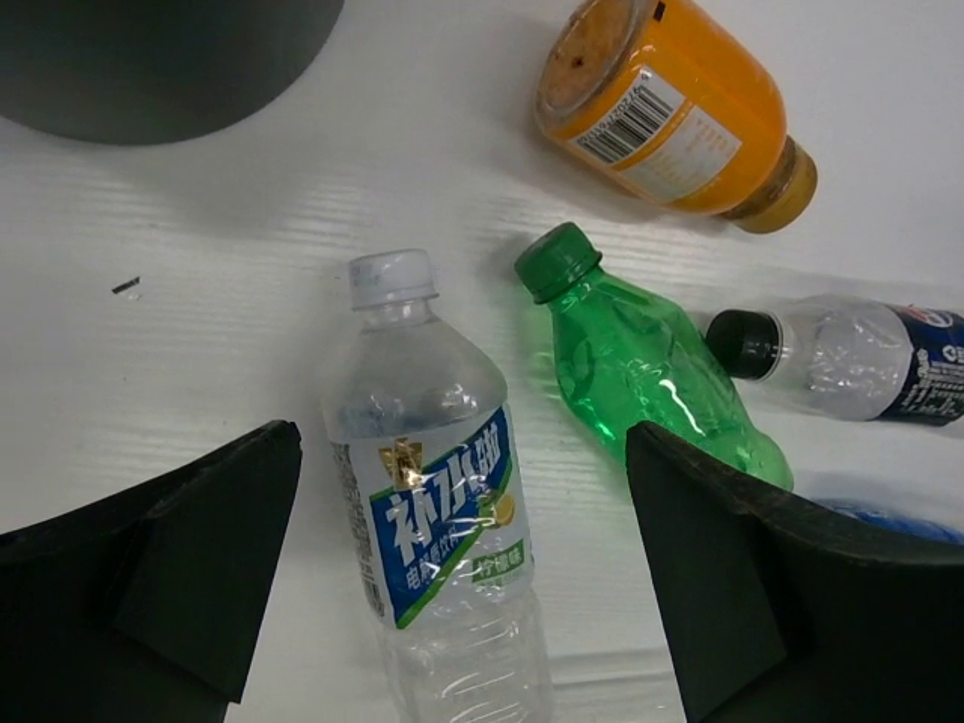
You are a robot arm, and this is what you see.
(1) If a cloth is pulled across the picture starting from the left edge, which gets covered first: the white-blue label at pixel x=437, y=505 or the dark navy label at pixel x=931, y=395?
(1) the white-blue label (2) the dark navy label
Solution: 1
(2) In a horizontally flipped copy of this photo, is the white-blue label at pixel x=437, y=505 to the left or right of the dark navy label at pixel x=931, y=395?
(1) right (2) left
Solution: 1
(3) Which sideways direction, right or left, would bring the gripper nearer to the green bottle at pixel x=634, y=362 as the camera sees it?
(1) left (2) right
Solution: 2
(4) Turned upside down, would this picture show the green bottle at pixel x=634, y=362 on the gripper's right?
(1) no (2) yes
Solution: 1
